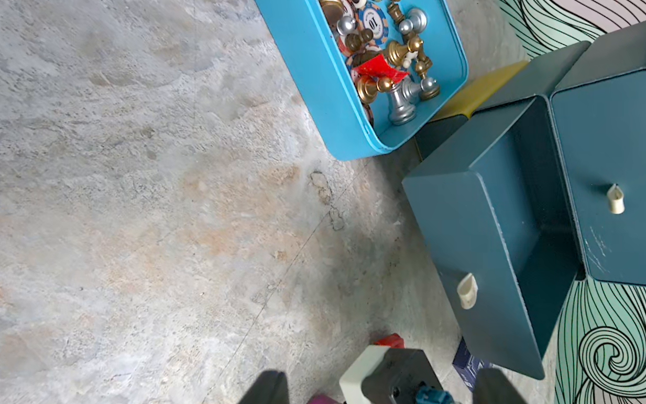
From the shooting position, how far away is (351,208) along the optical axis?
13.11 inches

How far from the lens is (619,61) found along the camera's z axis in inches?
9.88

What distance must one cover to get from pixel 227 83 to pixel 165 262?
0.122m

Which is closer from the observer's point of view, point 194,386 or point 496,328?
point 194,386

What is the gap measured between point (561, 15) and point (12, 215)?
762 millimetres

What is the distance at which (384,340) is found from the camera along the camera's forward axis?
34.2 cm

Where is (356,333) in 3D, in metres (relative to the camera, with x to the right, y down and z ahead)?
(0.033, 0.114, 0.331)

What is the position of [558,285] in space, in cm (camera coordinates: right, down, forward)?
(24.1, 8.1, 32.8)

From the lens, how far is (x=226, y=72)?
26.9cm

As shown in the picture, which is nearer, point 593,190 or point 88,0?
point 88,0

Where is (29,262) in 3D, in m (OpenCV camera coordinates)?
(-0.146, 0.028, 0.207)

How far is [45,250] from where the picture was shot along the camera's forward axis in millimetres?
211

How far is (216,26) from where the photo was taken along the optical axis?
0.265 m

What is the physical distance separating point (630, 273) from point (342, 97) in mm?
301

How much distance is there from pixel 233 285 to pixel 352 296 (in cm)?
11.3

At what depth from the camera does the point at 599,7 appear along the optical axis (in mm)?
532

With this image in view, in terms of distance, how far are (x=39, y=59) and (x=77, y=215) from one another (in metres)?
0.080

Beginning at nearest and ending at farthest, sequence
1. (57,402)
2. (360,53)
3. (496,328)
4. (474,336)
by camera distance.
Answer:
1. (57,402)
2. (496,328)
3. (474,336)
4. (360,53)

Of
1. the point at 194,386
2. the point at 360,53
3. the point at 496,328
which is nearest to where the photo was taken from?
the point at 194,386

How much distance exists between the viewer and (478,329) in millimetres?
287

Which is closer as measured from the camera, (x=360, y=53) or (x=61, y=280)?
(x=61, y=280)

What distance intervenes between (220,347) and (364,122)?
0.182 m

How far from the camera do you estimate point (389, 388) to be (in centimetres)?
19.9
